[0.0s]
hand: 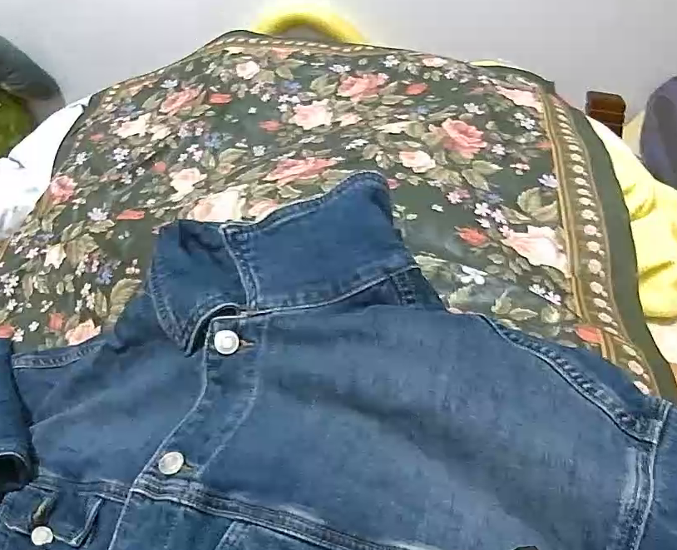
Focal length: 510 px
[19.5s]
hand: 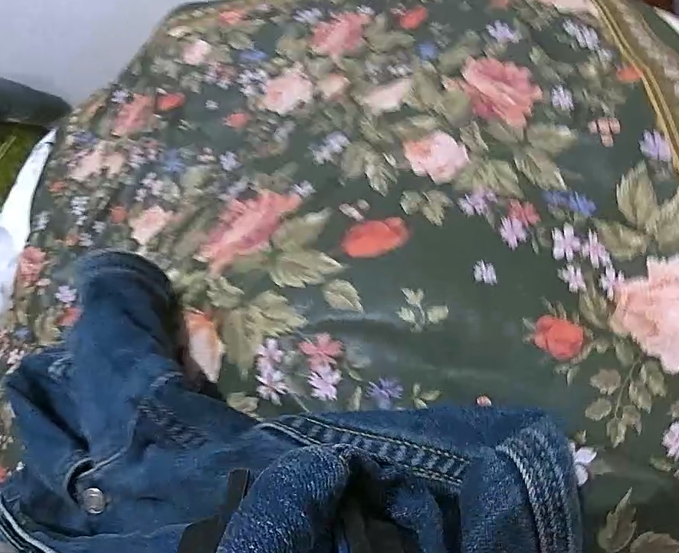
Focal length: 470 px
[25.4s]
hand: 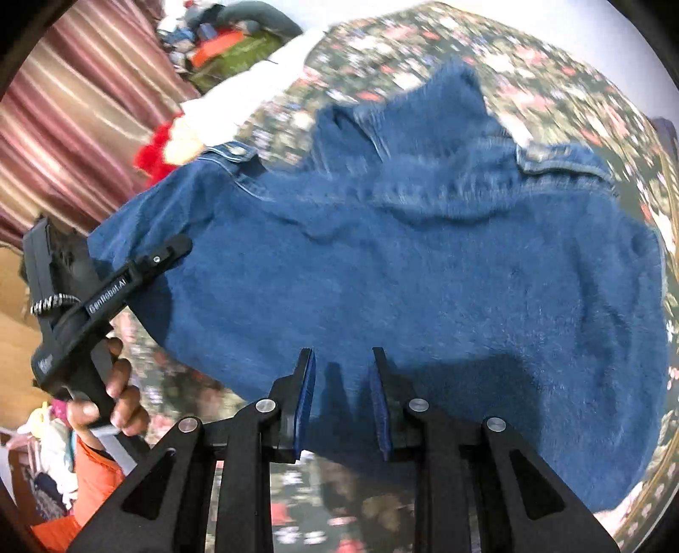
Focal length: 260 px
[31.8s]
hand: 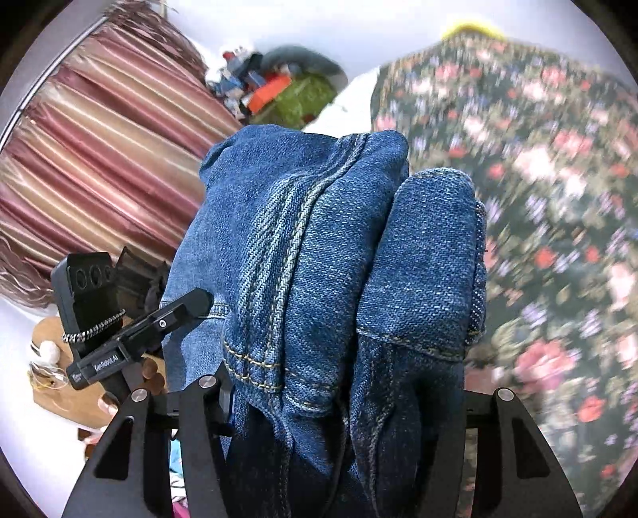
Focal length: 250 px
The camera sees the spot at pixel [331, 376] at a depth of 65 millimetres.
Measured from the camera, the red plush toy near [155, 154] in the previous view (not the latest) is 413 millimetres away.
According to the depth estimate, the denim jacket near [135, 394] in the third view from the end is 177 millimetres from the camera.
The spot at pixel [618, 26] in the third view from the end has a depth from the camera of 263 millimetres.
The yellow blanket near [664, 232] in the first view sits 391 millimetres from the camera.
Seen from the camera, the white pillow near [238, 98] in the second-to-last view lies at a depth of 416 millimetres.
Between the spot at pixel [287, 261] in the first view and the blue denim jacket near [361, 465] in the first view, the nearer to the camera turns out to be the blue denim jacket near [361, 465] in the first view.
